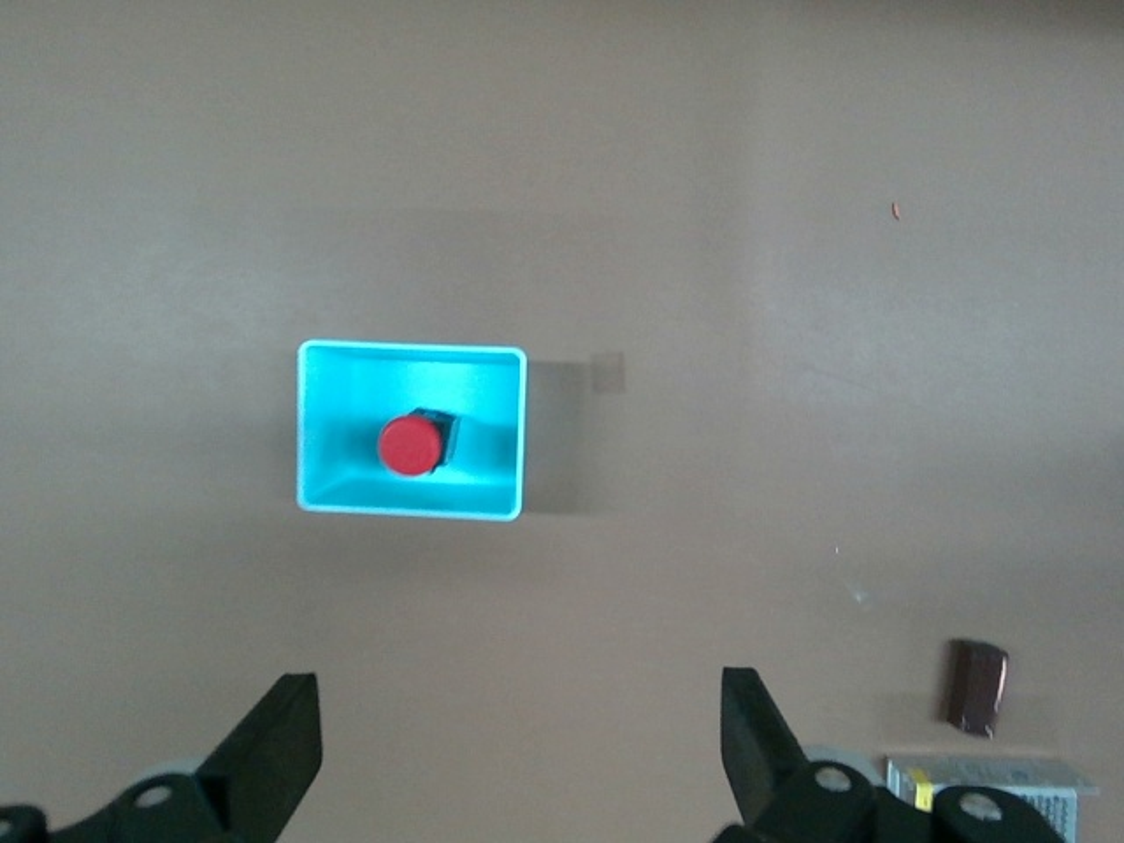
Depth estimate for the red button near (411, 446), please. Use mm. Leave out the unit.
425

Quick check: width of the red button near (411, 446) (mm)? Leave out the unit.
40

